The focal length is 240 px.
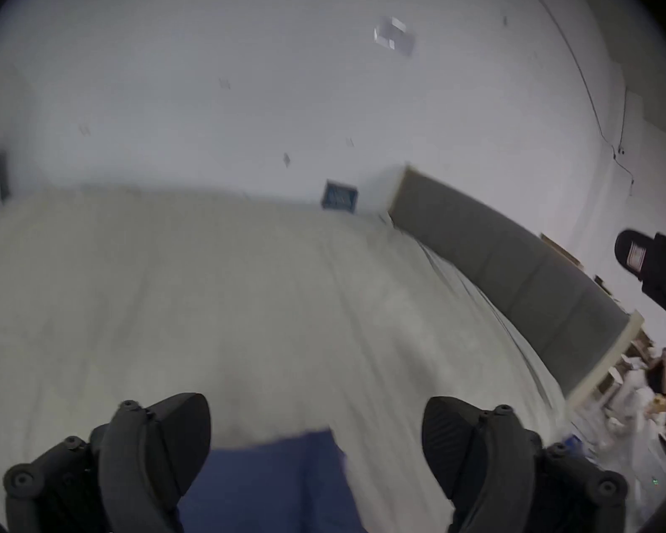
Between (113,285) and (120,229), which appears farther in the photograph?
(120,229)

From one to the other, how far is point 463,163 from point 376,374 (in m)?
1.517

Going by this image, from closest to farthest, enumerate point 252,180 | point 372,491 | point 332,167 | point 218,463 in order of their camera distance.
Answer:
1. point 218,463
2. point 372,491
3. point 252,180
4. point 332,167

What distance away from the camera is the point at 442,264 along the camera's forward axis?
2.745 ft

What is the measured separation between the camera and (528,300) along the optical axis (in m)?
0.558

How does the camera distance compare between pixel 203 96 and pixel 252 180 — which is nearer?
pixel 203 96

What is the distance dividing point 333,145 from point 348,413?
3.565 feet

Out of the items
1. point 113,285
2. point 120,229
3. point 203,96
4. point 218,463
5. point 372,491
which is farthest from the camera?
point 203,96

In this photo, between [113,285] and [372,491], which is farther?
[113,285]

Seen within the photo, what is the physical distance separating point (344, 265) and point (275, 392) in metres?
0.420

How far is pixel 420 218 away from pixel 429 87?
0.763 m

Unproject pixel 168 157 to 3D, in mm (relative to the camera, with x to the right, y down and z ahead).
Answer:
(-693, -487, 798)

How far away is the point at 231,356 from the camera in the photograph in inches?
12.36

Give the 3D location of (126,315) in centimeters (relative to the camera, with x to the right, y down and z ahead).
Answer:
(-33.3, 7.3, 28.5)

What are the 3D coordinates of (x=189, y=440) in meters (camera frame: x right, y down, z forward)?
(-0.054, 0.065, 0.063)

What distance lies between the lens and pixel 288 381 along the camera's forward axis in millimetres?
313

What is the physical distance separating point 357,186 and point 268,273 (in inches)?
33.88

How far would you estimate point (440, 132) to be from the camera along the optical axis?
117.6 cm

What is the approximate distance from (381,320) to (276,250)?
0.318 meters

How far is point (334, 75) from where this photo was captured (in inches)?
33.72

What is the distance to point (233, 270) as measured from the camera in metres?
0.487

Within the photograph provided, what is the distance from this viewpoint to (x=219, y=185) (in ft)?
3.152

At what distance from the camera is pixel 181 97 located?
69.0cm
